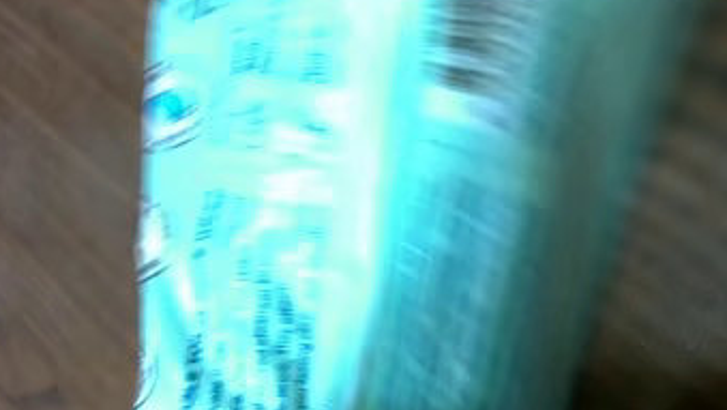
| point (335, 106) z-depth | 0.109 metres. |
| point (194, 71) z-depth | 0.127 metres. |
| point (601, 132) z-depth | 0.092 metres. |
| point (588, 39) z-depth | 0.091 metres. |
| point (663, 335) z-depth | 0.087 metres. |
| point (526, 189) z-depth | 0.096 metres. |
